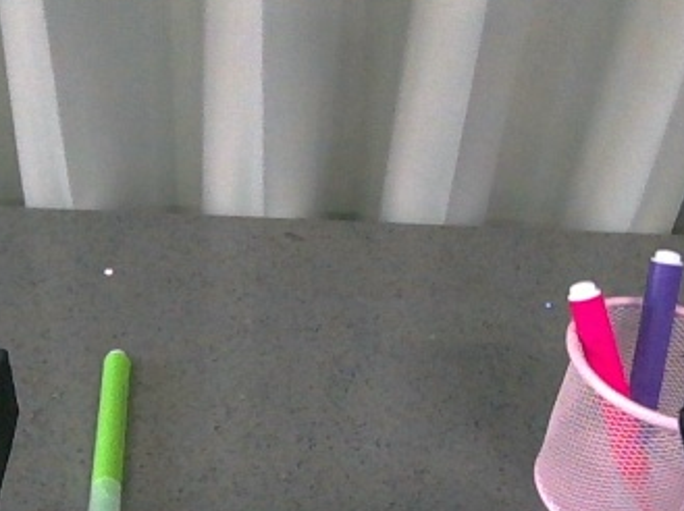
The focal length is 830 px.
Say whether the purple pen @ column 666, row 269 is less than 24 cm from the pincer tips.
No
